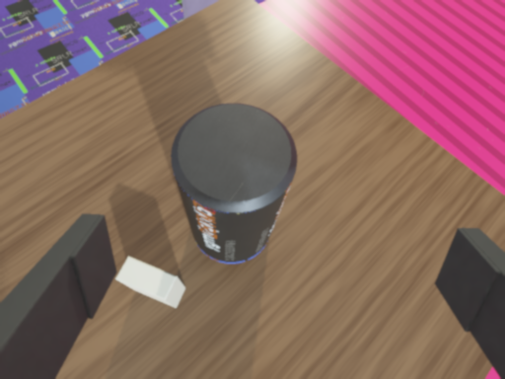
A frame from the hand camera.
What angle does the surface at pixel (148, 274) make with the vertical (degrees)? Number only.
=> 90
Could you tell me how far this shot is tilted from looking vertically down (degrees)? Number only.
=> 25
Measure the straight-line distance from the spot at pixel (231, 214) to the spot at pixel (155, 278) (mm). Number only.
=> 82
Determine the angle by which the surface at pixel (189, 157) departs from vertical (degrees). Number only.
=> 90
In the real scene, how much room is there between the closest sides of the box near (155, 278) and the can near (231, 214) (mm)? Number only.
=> 29
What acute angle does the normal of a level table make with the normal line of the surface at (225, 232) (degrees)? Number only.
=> 90
